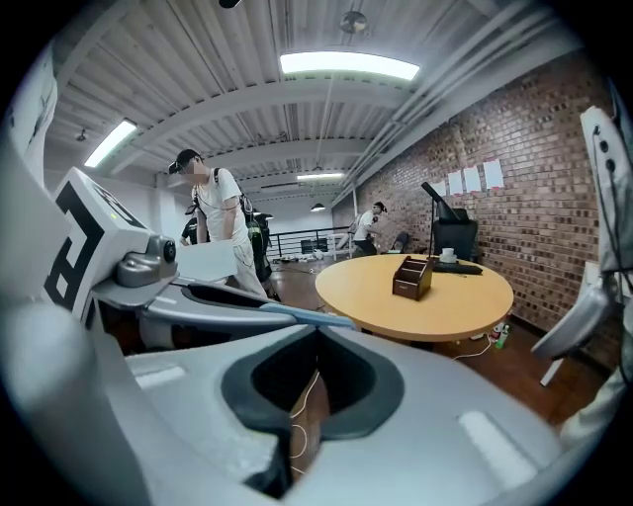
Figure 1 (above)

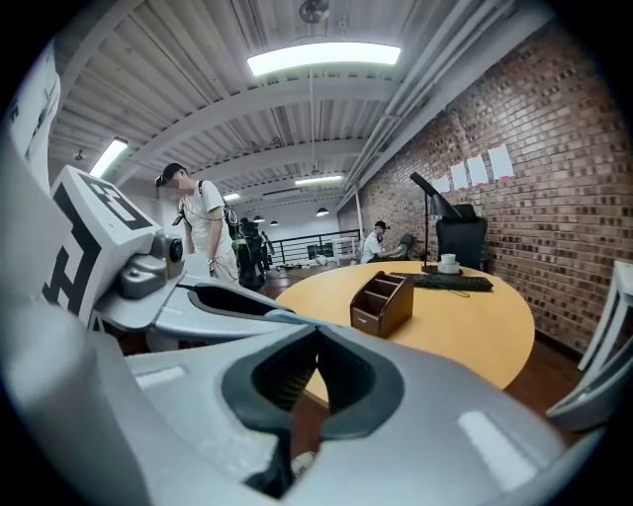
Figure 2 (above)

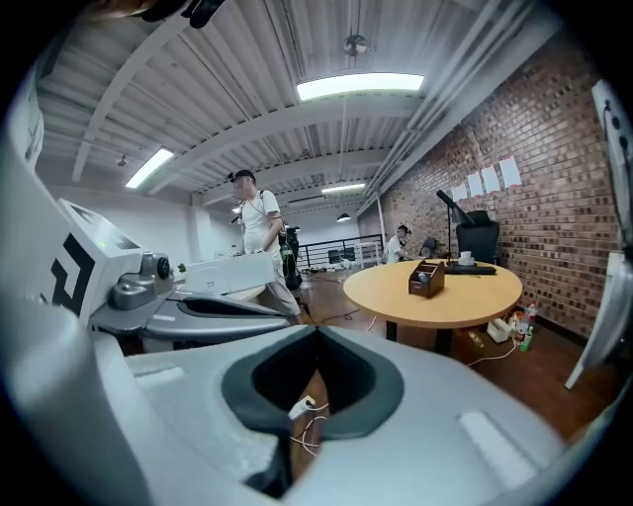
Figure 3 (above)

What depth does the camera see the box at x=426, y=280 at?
1.7 feet

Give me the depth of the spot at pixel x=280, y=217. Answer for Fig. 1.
16.5 feet

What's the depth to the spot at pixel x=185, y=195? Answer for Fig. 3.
10.6 feet

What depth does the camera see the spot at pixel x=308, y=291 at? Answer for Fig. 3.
10.7 feet

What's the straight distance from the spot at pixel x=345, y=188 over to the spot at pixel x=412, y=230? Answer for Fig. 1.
10.6 feet

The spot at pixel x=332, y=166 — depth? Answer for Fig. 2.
13.7 feet

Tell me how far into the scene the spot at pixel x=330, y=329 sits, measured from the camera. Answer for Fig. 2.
0.3 feet

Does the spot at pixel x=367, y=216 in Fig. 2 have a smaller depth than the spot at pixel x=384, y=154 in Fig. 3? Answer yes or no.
no

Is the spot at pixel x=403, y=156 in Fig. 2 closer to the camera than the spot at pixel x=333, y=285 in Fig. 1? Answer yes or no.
no

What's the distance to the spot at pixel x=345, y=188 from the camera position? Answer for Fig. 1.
16.6 feet

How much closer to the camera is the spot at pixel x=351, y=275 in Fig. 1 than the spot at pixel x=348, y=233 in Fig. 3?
13.8 feet

